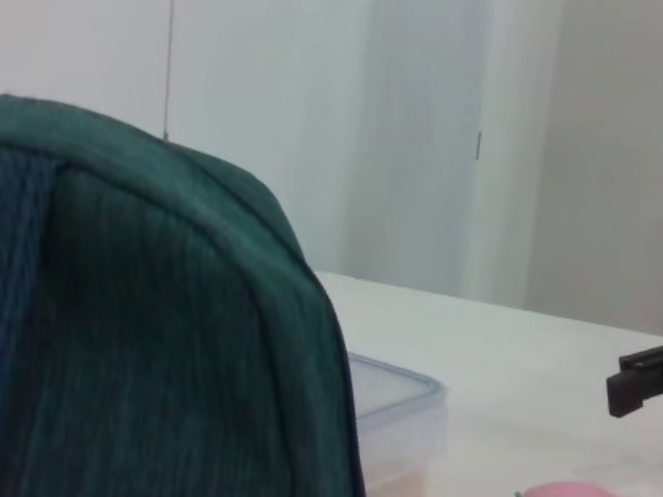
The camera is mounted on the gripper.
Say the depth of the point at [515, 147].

1459 millimetres.

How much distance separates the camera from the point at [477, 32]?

1255 millimetres.

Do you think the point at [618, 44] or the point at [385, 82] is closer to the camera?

The point at [385, 82].

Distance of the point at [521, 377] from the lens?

715 millimetres.

